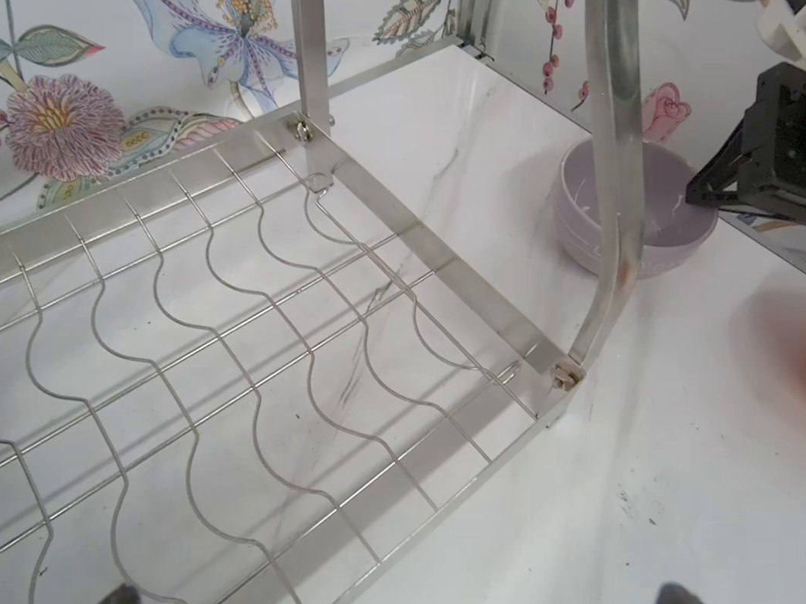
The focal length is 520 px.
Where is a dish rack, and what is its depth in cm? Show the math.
Location: (215, 379)
Edges: (54, 210), (389, 564)
Span in the image = √((389 - 54)² + (564 - 210)²) = 487 px
Physical span ≈ 29.5 cm
Distance from the camera = focal length · physical span / span in the image = 520 · 29.5 / 487 = 31.5 cm
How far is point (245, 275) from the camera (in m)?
0.389
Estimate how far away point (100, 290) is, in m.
0.370
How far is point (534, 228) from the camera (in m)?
0.438
